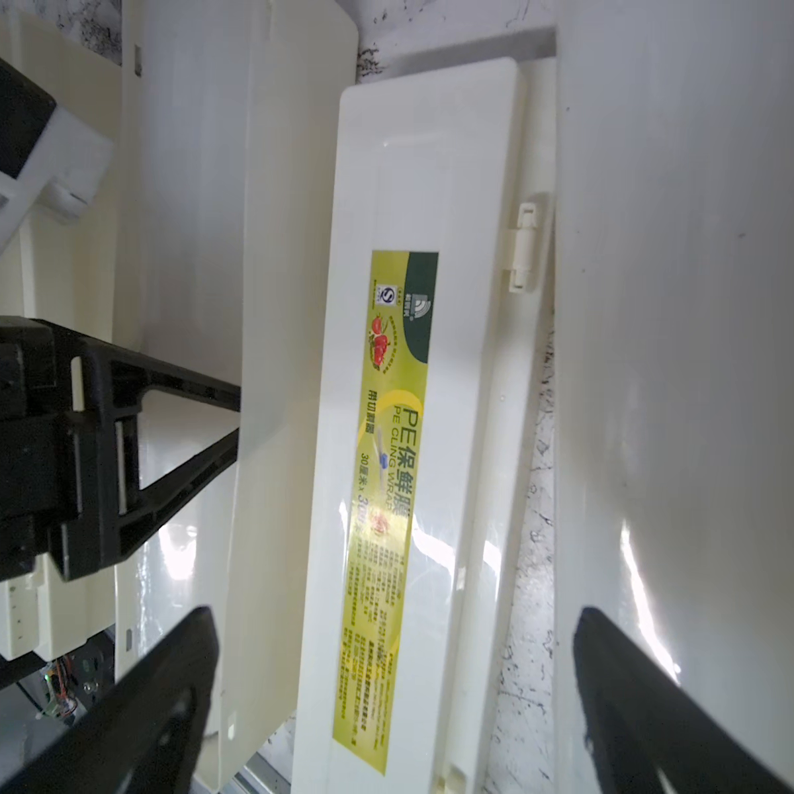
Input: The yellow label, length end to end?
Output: 20.2 cm
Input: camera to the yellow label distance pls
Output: 17.0 cm
